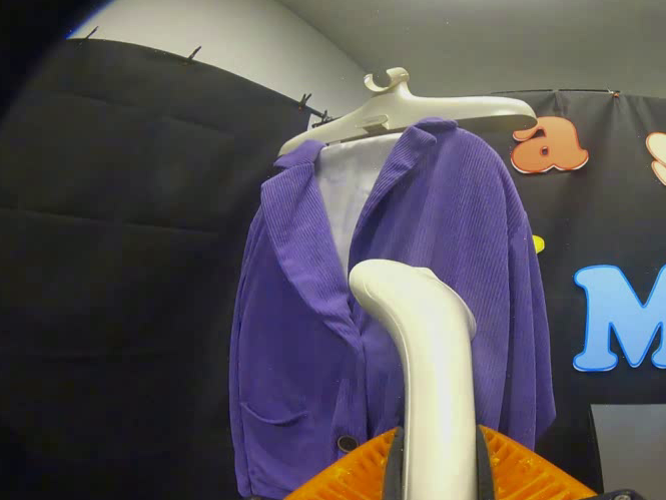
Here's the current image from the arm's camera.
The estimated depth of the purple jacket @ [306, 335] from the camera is 32cm.
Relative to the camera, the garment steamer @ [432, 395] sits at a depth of 11cm.
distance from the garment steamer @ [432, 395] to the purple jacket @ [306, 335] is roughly 22cm
